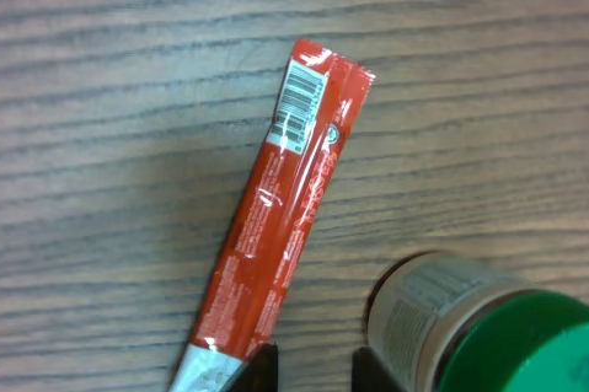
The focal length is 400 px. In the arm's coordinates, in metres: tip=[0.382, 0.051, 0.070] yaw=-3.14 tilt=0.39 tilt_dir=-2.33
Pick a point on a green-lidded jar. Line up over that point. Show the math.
Green-lidded jar: pixel (519, 358)
Where the gripper would land: (274, 283)
Gap right in the picture ~ 0.053 m
Gap up in the picture ~ -0.002 m
Picture right, in the arm's axes = (cos(yaw), sin(yaw)) = (cos(-3.14), sin(-3.14)) = (-1.000, -0.002)
Picture up, in the arm's axes = (-sin(yaw), cos(yaw)) = (0.002, -1.000)
Move = gap right * picture right + gap up * picture up = 0.053 * (-1.000, -0.002) + (-0.002) * (0.002, -1.000) = (-0.053, 0.002) m
Target = tip + move = (0.382, 0.051) + (-0.053, 0.002) = (0.329, 0.053) m
Distance to move = sqrt((-0.053)**2 + 0.002**2) = 0.053 m
Lined up before the move (within 0.02 m)? 0.053 >= 0.02, so no
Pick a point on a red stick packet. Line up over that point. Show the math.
Red stick packet: pixel (279, 198)
Where the gripper would land: (274, 283)
Gap right in the picture ~ 0.003 m
Gap up in the picture ~ 0.033 m
Picture right, in the arm's axes = (cos(yaw), sin(yaw)) = (cos(-3.14), sin(-3.14)) = (-1.000, -0.002)
Picture up, in the arm's axes = (-sin(yaw), cos(yaw)) = (0.002, -1.000)
Move = gap right * picture right + gap up * picture up = 0.003 * (-1.000, -0.002) + 0.033 * (0.002, -1.000) = (-0.003, -0.033) m
Target = tip + move = (0.382, 0.051) + (-0.003, -0.033) = (0.379, 0.018) m
Distance to move = sqrt((-0.003)**2 + (-0.033)**2) = 0.033 m
Lined up before the move (within 0.02 m)? 0.033 >= 0.02, so no
